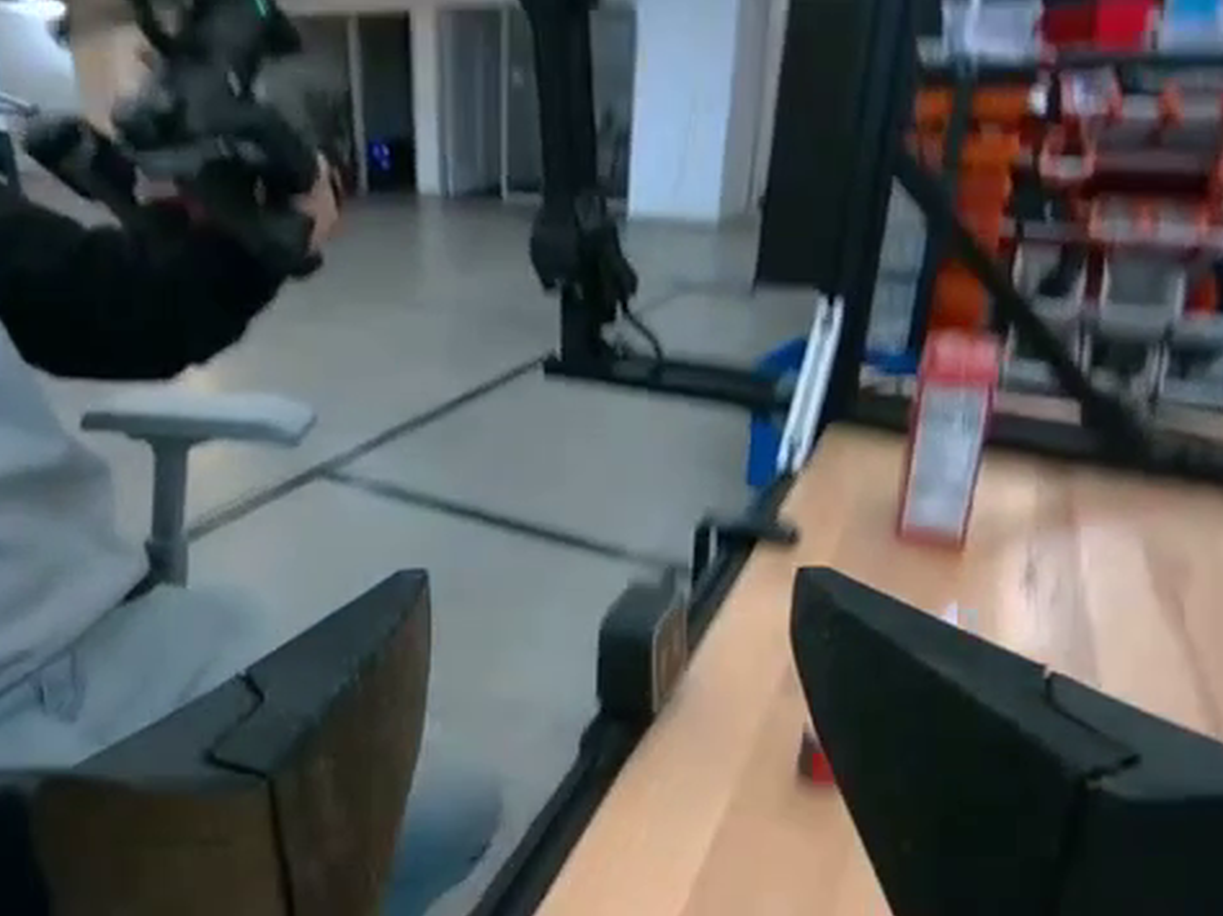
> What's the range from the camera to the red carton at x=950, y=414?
Around 50.4 cm
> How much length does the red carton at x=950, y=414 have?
Around 13.2 cm
